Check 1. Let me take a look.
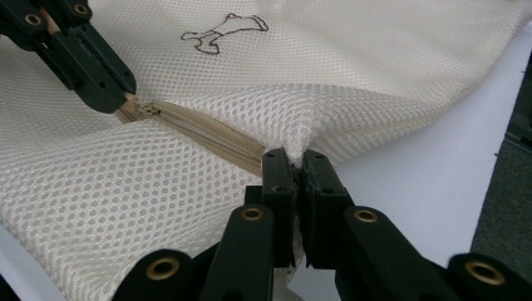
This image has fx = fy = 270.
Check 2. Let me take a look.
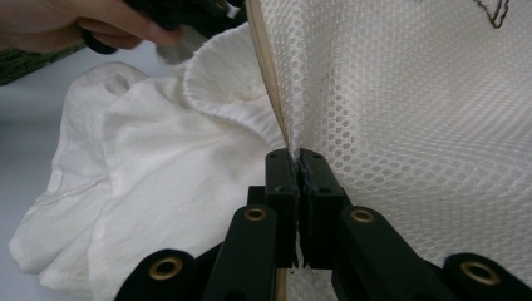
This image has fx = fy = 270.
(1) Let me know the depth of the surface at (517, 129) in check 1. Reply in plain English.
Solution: The camera sees the surface at (517, 129) in check 1 at a depth of 114.1 cm.
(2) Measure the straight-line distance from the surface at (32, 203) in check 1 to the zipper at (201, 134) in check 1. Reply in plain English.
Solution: As the crow flies, the surface at (32, 203) in check 1 to the zipper at (201, 134) in check 1 is 6.8 cm.
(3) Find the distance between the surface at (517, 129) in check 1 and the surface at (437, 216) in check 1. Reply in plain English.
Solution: Taking depth into account, the surface at (517, 129) in check 1 and the surface at (437, 216) in check 1 are 136.4 cm apart.
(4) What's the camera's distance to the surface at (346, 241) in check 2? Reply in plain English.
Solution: The range from the camera to the surface at (346, 241) in check 2 is 6.5 cm.
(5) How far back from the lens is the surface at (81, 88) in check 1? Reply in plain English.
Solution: The range from the camera to the surface at (81, 88) in check 1 is 13.9 cm.
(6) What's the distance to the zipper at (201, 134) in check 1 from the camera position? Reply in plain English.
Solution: Looking through the camera, the zipper at (201, 134) in check 1 is about 13.0 cm away.
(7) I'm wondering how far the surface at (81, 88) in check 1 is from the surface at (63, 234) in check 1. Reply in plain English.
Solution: The actual distance between the surface at (63, 234) in check 1 and the surface at (81, 88) in check 1 is close to 8.0 cm.
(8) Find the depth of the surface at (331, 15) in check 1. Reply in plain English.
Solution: From the look of it, the surface at (331, 15) in check 1 is 28.3 cm from the camera.
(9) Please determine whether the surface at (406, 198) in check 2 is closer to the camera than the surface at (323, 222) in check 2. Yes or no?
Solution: no
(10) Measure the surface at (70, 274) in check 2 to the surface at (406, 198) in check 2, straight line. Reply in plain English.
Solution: The 3D distance between the surface at (70, 274) in check 2 and the surface at (406, 198) in check 2 comes to 20.9 cm.
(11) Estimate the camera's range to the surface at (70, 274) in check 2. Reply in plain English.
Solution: The distance between the lens and the surface at (70, 274) in check 2 is 17.3 cm.
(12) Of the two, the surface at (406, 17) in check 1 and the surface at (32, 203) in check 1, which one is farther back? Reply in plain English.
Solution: Of the surface at (406, 17) in check 1 and the surface at (32, 203) in check 1, the one with the larger depth is the surface at (406, 17) in check 1.
